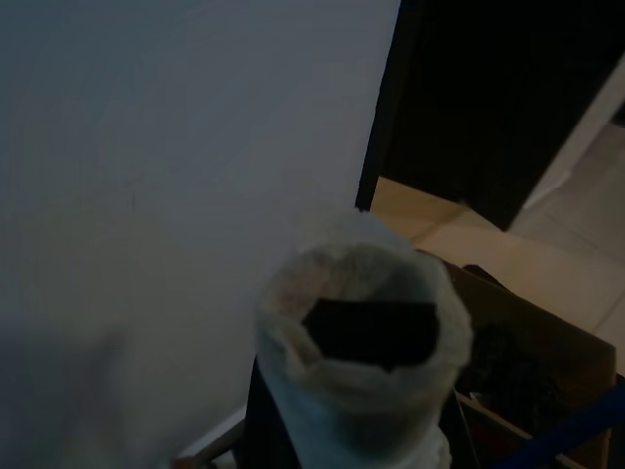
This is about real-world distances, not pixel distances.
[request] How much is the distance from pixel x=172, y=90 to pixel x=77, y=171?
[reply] 0.072 m
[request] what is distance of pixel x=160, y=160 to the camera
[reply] 0.261 m
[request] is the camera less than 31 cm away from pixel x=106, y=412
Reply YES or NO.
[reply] NO
